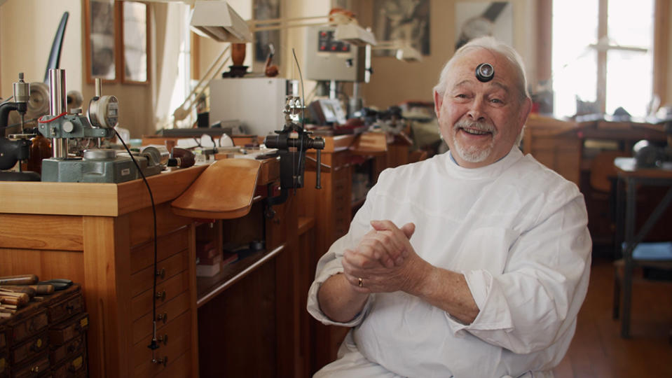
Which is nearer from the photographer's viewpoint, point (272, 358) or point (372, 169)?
point (272, 358)

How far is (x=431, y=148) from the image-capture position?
617 cm

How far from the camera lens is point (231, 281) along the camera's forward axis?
2018 mm

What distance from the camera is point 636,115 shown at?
8.48 metres

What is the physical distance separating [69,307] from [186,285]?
460mm

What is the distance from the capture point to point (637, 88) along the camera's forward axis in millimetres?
8695

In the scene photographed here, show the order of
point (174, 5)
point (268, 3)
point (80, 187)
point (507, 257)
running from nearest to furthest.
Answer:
point (80, 187) < point (507, 257) < point (174, 5) < point (268, 3)

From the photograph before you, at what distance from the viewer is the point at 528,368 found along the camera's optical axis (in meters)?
1.57

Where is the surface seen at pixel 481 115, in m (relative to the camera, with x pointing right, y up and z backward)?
(0.38, 0.19, -1.71)

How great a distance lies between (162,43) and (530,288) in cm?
313

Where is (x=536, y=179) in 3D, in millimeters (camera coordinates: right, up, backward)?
(509, 24, -1676)

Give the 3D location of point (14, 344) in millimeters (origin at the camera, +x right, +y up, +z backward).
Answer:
(-548, -265, -1126)

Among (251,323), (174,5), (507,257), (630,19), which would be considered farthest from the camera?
(630,19)

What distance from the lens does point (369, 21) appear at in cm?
898

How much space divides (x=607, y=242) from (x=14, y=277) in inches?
197

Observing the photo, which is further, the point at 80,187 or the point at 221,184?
the point at 221,184

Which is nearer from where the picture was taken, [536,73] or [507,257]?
[507,257]

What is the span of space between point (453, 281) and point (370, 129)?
2.48 metres

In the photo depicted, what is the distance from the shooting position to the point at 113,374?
1369 millimetres

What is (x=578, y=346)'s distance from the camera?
3.41m

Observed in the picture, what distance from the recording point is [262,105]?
3031 millimetres

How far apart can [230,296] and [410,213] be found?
1015mm

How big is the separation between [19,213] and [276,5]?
175 inches
